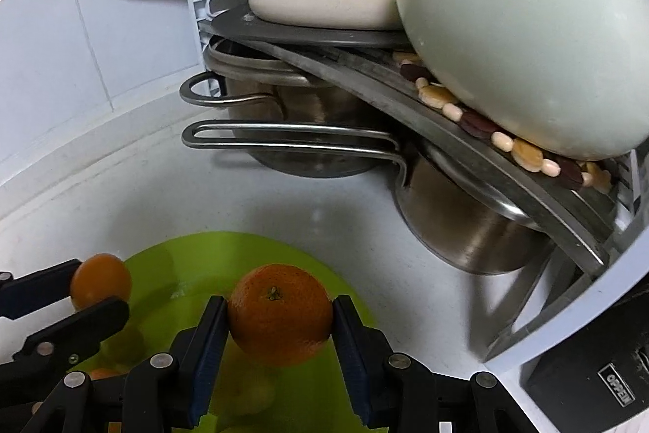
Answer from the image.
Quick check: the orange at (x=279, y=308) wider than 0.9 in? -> Yes
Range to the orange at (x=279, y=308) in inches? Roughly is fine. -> I'd estimate 4 in.
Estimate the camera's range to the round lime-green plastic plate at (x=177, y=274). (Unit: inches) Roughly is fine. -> It's about 8 in away.
